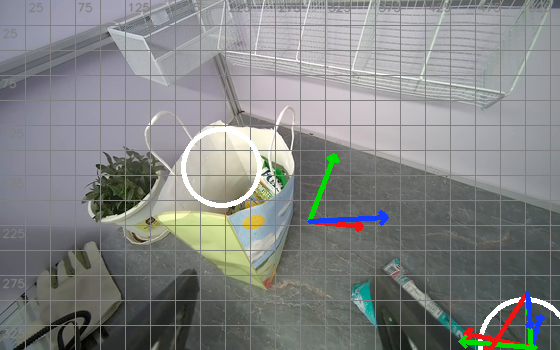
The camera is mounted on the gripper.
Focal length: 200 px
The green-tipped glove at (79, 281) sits 487 millimeters from the camera.
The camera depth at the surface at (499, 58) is 338 millimeters.
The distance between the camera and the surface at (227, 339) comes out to 386 millimeters.
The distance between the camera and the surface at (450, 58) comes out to 398 millimeters.
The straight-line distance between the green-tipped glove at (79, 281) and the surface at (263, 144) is 571 millimeters.
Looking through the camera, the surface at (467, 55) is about 381 millimeters away.
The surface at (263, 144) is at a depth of 380 millimeters.
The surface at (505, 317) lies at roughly 352 millimeters from the camera.
